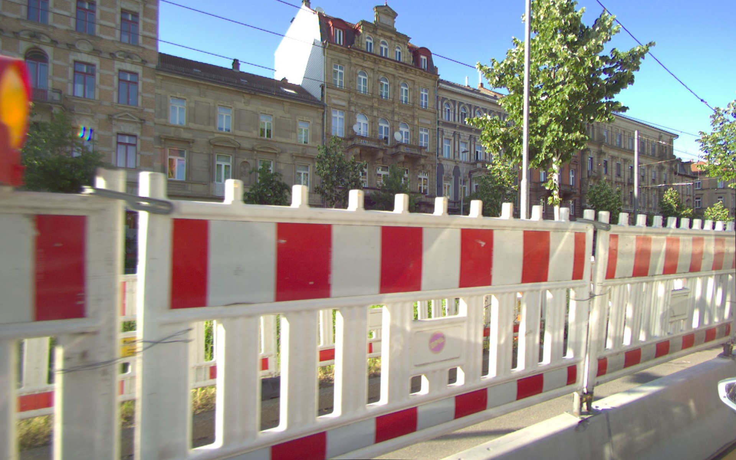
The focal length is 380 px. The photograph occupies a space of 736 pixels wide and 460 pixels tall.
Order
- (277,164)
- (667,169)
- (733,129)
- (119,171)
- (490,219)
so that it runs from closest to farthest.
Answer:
(733,129) < (119,171) < (277,164) < (490,219) < (667,169)

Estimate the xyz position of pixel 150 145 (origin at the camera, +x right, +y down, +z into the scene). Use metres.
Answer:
(-14.50, -5.51, 24.86)

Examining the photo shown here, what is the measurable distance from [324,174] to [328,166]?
1.17 m

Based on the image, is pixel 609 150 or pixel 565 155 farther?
pixel 609 150

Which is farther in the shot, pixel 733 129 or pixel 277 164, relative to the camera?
pixel 277 164

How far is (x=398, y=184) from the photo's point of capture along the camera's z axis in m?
28.7

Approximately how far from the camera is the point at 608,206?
969 inches

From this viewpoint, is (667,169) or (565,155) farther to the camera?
(667,169)

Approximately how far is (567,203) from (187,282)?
5279 cm

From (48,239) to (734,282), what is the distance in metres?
29.3

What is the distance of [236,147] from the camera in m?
27.6

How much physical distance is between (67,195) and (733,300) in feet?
78.9

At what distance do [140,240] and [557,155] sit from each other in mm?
7469

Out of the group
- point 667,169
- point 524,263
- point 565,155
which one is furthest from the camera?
point 667,169

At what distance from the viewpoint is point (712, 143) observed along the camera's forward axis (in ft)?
41.3

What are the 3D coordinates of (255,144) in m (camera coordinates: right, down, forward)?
(-8.58, -6.26, 27.95)

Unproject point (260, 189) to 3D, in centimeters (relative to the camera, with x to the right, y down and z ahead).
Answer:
(-676, -253, 2313)

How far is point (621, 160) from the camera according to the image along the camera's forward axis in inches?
2160

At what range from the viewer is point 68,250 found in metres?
16.7

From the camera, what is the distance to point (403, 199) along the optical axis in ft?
92.7

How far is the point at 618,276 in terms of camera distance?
7.43 ft

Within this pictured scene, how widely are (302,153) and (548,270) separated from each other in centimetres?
2938

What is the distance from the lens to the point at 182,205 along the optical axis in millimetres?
26442
